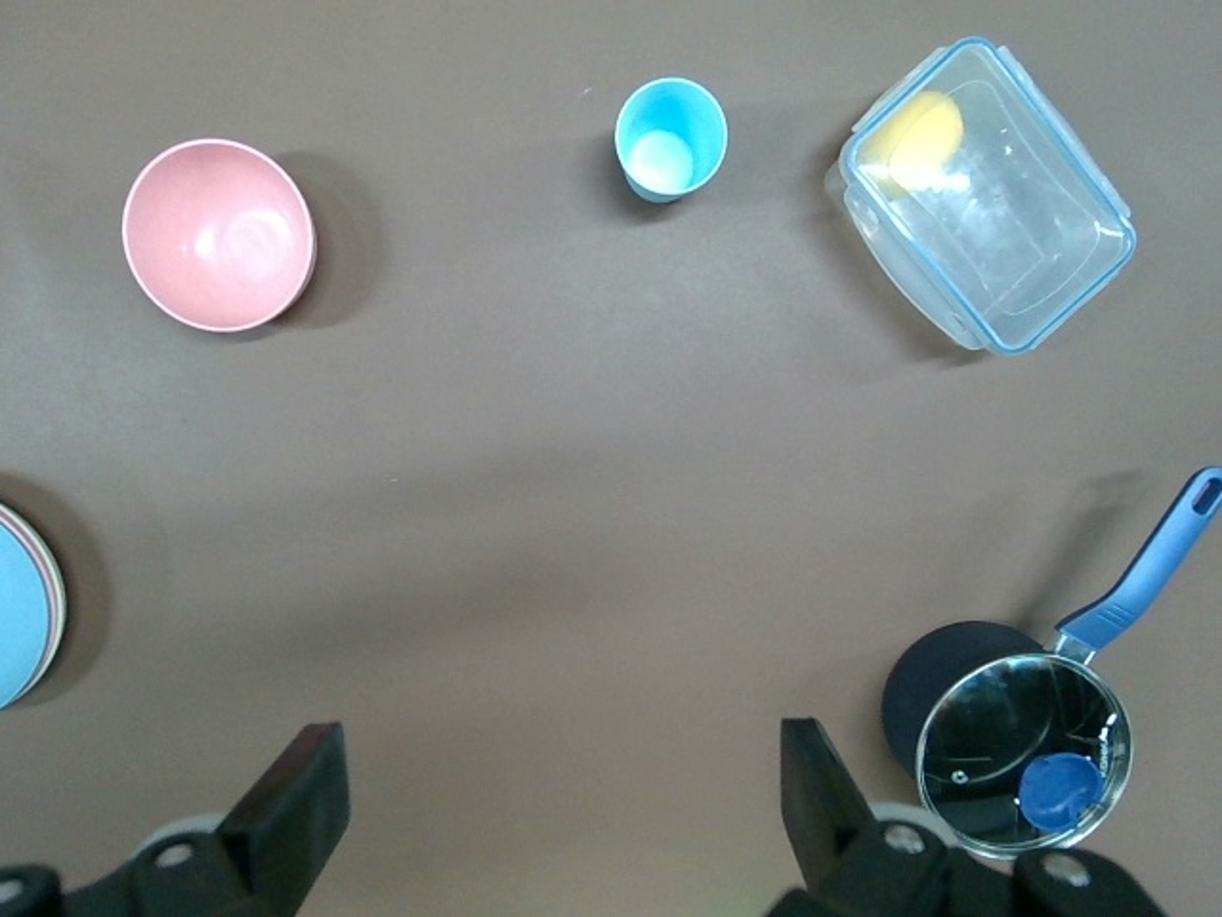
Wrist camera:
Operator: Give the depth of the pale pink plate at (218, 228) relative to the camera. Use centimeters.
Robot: It's 55.9 centimeters away.
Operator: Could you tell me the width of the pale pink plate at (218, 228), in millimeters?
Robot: Around 137 millimeters, I'd say.
